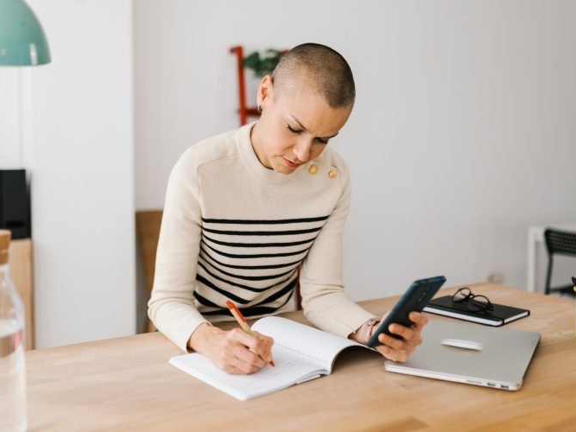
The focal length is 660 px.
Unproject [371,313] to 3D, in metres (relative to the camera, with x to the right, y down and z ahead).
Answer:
(0.21, 0.25, 1.68)

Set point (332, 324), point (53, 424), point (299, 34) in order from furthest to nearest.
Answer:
point (299, 34)
point (332, 324)
point (53, 424)

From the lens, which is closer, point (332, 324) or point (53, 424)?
point (53, 424)

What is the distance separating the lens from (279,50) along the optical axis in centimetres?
343

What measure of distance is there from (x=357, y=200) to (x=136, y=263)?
1.35m

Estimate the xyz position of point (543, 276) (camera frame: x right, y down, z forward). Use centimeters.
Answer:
(185, 44, 478)

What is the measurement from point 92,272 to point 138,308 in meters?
0.40

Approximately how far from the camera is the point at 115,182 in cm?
289

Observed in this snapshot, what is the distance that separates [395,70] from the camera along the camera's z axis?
3870 mm

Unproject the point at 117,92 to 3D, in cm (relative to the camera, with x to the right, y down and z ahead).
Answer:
(-73, -54, 285)

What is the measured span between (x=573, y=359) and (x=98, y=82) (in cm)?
219

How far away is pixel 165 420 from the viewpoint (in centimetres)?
101

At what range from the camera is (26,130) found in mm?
2894

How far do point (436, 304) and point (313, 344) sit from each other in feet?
1.76

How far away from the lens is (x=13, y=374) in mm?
930

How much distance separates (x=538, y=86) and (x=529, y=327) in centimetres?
339

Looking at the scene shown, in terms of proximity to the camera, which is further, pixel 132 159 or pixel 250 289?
pixel 132 159

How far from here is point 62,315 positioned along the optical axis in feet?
9.37

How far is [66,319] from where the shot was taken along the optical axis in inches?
113

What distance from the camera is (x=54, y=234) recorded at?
2789 millimetres

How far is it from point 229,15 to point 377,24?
93 centimetres

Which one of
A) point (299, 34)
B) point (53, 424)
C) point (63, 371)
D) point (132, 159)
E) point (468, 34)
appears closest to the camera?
point (53, 424)

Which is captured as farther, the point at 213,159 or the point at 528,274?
the point at 528,274
